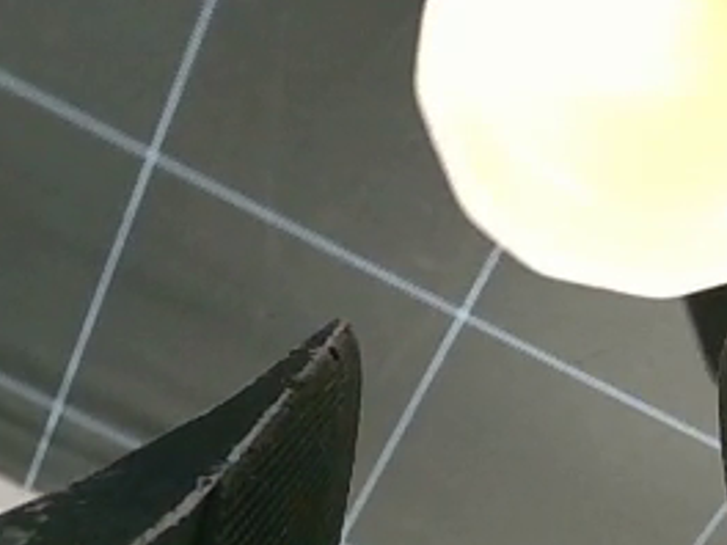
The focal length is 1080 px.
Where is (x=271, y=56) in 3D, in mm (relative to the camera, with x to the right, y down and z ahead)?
(-26, -64, 326)

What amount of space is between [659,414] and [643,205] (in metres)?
0.162

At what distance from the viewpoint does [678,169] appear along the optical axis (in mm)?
193

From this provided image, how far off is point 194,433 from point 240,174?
238mm

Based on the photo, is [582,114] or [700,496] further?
[700,496]

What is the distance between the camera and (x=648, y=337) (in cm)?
33.2

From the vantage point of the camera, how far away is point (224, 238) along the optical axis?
0.355 meters

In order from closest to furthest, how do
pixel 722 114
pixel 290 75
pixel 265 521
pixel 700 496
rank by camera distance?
pixel 265 521 → pixel 722 114 → pixel 290 75 → pixel 700 496

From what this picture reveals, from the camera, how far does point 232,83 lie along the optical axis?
33.2 cm

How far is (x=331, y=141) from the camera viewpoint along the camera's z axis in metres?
0.332

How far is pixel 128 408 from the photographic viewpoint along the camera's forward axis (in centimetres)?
39.2

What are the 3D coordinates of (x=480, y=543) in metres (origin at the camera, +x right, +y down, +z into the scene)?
(0.042, 0.095, 0.380)

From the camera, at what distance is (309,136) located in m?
0.333

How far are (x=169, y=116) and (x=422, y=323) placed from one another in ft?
0.330

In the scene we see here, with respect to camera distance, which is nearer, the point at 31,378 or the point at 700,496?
the point at 700,496

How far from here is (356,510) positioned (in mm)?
386

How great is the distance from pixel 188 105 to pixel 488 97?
0.162 meters

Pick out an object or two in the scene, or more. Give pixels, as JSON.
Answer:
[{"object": "black cup", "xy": [651, 64]}]
